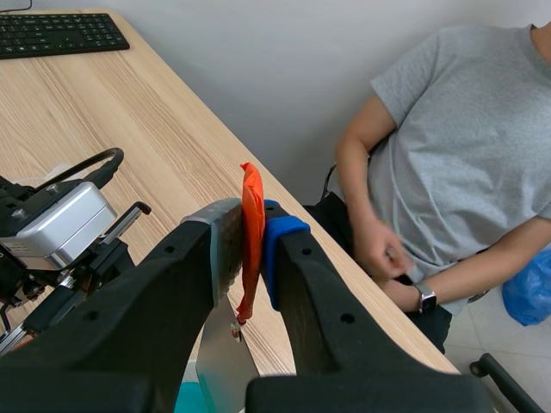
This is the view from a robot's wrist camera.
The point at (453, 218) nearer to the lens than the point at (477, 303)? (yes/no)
yes
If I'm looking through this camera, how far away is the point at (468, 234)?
0.718 metres
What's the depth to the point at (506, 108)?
0.646 metres
